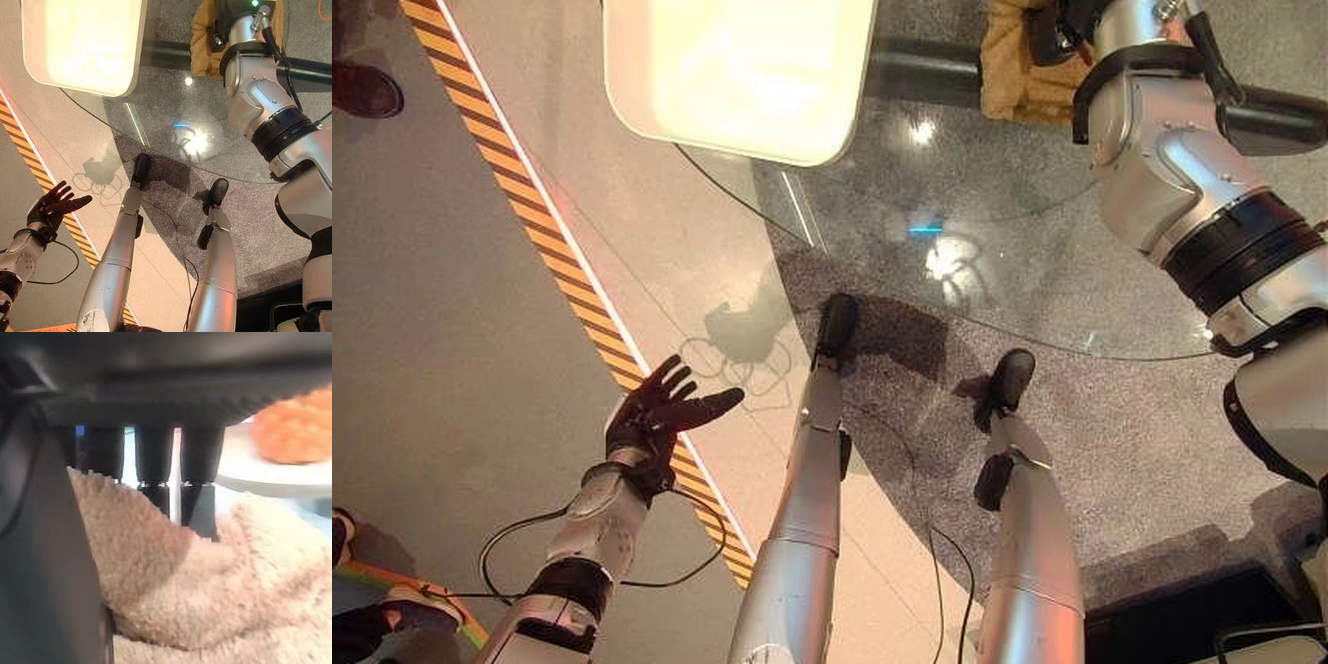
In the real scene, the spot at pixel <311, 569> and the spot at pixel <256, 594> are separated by 0.021 m, point to point.
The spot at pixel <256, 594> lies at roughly 0.093 m from the camera.
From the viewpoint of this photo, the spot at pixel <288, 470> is 0.276 m away.
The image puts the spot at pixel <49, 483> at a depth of 0.056 m.
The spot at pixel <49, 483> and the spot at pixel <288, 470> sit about 0.252 m from each other.
